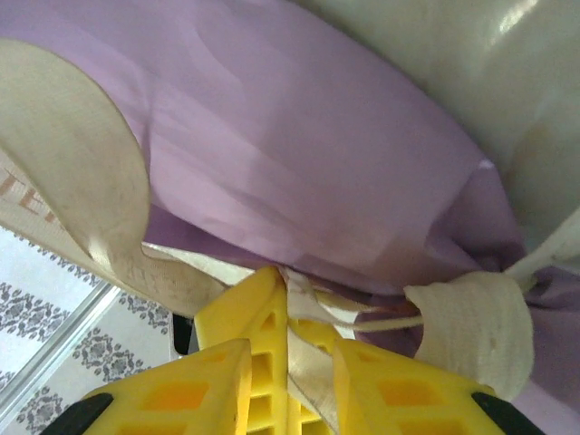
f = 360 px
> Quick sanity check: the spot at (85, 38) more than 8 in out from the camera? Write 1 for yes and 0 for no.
0
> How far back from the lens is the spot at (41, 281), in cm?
~61.6 cm
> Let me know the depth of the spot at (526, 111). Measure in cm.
~8.8 cm
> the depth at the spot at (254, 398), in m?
~0.107 m
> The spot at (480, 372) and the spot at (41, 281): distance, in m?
~0.722 m
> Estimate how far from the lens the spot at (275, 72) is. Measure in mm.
~85 mm
